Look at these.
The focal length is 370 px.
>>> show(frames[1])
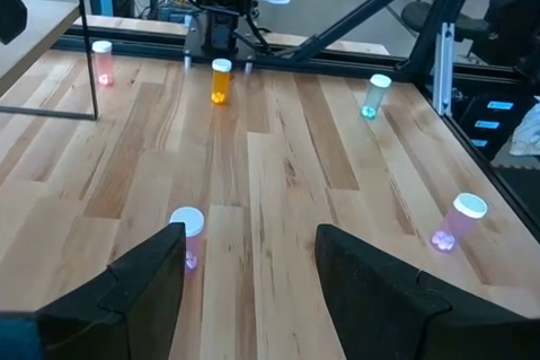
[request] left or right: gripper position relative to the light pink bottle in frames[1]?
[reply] left
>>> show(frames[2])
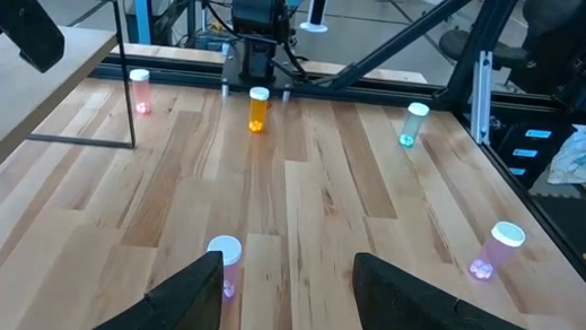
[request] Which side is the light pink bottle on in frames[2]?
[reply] right
